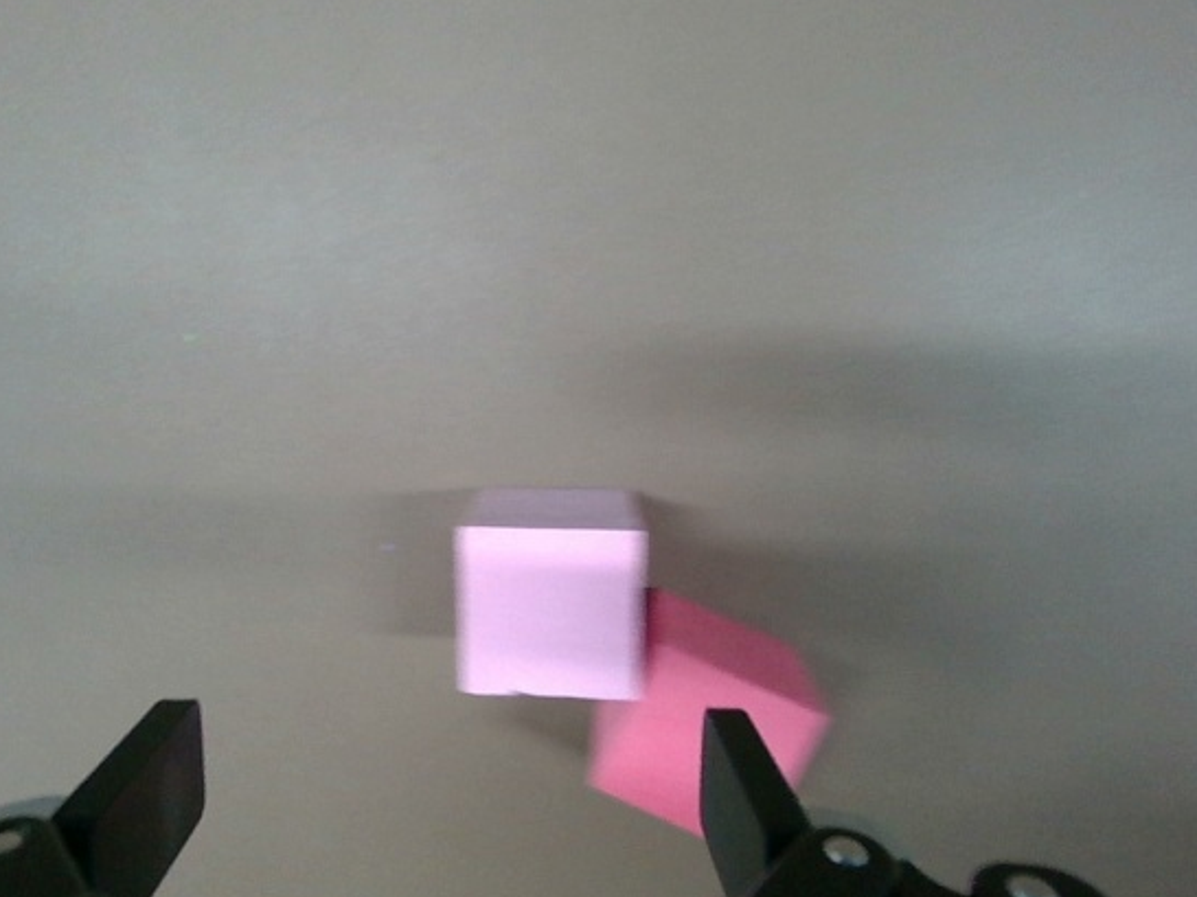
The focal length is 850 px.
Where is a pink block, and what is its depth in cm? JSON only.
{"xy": [707, 661], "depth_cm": 28.8}
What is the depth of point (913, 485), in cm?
32.8
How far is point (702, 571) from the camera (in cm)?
34.1
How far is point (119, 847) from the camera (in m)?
0.119
